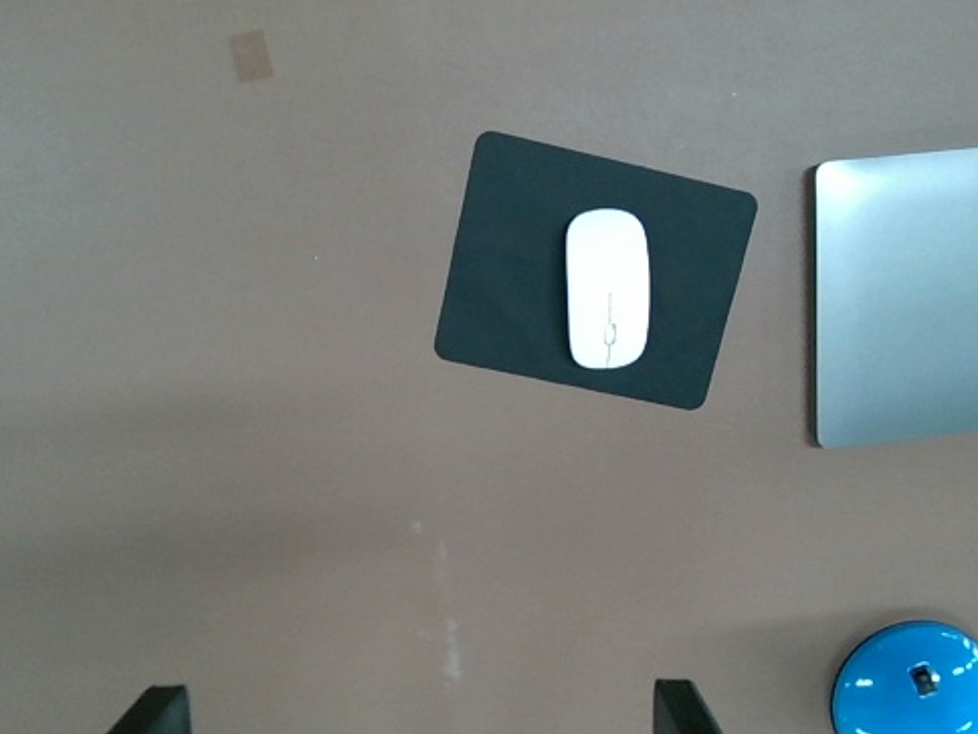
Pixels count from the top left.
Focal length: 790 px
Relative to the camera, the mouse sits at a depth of 55.0 centimetres.
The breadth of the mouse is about 5.8 centimetres.
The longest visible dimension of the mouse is 11.3 centimetres.
